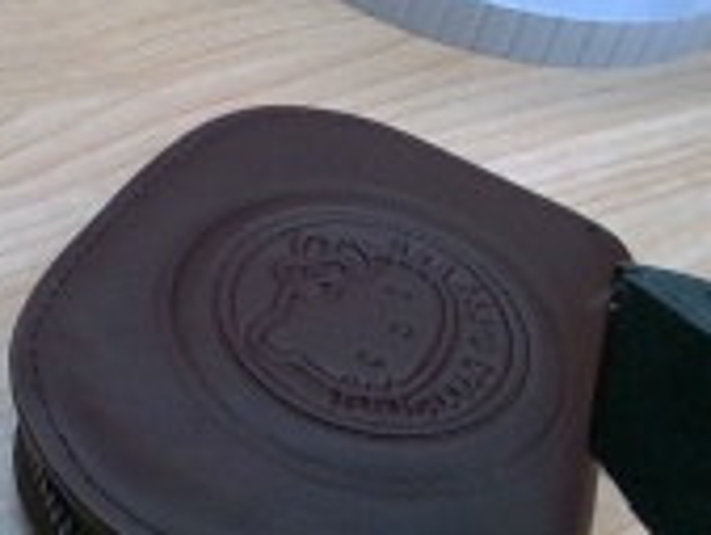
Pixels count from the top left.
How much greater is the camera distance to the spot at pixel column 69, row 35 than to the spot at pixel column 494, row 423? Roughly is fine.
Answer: approximately 3 inches
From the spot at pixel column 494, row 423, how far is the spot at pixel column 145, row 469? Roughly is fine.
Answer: approximately 2 inches
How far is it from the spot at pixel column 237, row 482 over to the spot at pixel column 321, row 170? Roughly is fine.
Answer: approximately 3 inches
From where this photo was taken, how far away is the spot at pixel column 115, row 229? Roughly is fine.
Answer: approximately 6 inches
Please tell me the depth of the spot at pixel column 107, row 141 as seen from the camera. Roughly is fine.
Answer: approximately 8 inches
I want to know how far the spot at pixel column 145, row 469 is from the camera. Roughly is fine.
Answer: approximately 5 inches
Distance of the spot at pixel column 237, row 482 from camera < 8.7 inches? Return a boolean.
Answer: true
